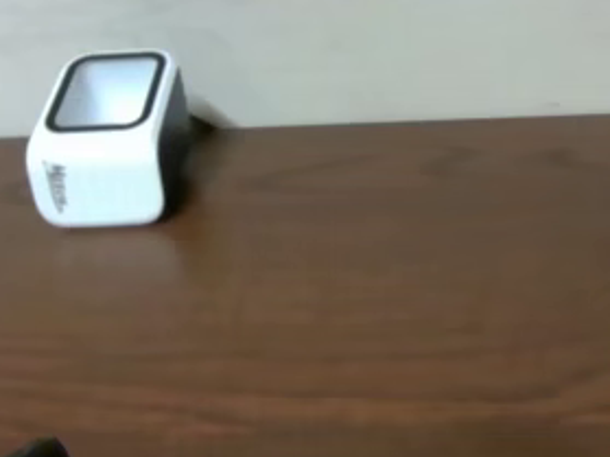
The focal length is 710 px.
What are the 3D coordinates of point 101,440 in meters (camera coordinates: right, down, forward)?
(-0.090, 0.096, 0.338)

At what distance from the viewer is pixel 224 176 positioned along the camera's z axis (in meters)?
0.556

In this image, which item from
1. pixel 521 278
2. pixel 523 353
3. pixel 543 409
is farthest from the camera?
pixel 521 278

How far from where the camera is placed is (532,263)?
0.408 metres

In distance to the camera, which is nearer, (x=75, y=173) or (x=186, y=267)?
(x=186, y=267)

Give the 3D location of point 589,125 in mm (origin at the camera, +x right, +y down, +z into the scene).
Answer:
(235, -85, 560)

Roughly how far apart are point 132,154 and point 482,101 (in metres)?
0.288

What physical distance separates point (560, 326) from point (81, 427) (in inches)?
9.41

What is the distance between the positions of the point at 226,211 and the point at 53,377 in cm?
17.0

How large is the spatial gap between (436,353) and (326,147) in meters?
0.263

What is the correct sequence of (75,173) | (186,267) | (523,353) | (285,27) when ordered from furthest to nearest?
(285,27) → (75,173) → (186,267) → (523,353)

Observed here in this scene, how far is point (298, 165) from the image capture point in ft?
1.839

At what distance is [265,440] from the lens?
12.68 inches

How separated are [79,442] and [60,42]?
1.277ft

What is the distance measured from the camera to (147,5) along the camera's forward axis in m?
0.591

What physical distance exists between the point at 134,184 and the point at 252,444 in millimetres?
225

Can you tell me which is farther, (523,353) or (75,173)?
(75,173)

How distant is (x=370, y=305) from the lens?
1.301ft

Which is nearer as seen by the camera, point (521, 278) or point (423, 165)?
point (521, 278)

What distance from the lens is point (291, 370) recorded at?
1.179ft

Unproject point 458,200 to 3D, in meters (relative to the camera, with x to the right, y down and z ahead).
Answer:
(0.107, -0.020, 0.484)

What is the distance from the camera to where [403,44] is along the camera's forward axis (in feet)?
1.880

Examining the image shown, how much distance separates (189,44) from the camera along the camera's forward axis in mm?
603
